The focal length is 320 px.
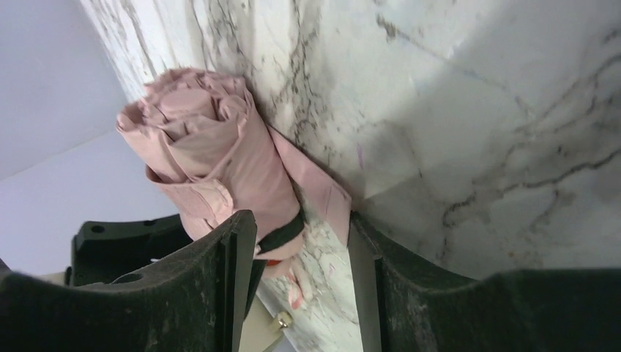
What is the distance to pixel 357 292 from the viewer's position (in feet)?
0.405

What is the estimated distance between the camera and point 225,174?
157mm

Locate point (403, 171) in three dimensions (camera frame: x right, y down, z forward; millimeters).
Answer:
(30, -2, 106)

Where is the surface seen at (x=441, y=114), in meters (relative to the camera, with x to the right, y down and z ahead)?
(0.034, -0.017, 0.083)

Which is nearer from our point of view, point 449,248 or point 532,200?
point 532,200

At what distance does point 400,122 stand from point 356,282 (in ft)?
0.219

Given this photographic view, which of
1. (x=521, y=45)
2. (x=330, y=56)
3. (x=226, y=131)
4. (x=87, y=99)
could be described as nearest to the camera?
(x=521, y=45)

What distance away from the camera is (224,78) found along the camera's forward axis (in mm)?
160

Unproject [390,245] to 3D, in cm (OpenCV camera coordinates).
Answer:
(2.4, 2.1, 9.9)

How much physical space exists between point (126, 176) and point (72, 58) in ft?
0.985

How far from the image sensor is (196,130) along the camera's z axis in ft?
0.467

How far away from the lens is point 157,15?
0.746 ft

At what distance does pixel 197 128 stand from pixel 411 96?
96 millimetres

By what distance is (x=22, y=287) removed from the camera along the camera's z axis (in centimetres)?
3.5

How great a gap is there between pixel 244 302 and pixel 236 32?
119mm

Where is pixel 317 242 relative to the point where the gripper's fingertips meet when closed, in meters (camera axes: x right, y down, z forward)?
(0.009, 0.023, 0.060)

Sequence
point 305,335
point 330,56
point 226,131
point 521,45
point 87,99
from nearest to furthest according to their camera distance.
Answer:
point 521,45, point 330,56, point 226,131, point 305,335, point 87,99

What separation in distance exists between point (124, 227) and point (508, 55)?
0.239 meters

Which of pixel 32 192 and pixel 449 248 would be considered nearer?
pixel 449 248

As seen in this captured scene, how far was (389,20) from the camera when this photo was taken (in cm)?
8.0

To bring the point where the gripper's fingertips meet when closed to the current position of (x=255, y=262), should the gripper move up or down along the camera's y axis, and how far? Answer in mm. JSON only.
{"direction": "down", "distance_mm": 40}

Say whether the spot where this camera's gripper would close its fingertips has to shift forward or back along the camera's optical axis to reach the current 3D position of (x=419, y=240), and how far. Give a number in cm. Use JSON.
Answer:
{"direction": "back", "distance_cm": 3.0}

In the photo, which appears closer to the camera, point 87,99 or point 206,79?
point 206,79

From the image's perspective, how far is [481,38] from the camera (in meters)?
0.065

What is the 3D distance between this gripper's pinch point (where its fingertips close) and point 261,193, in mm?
31

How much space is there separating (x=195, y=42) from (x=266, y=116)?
0.239 feet

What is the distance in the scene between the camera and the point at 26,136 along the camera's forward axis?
0.662 meters
